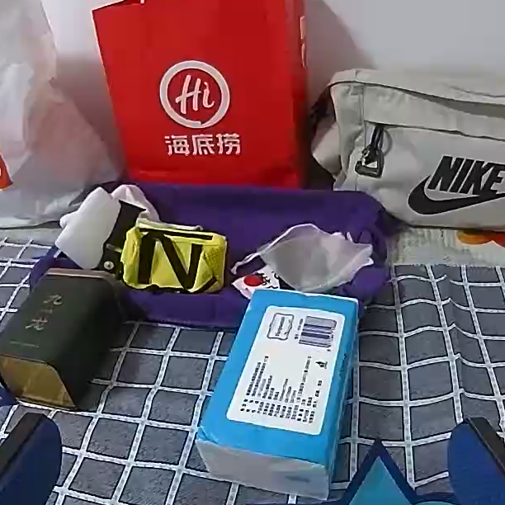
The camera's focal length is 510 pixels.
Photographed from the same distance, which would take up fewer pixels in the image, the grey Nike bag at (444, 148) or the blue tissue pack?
The blue tissue pack

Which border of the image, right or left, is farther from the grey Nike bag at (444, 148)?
Left

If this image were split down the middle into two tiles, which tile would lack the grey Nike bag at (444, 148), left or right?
Left

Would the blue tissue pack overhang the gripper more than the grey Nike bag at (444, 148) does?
No

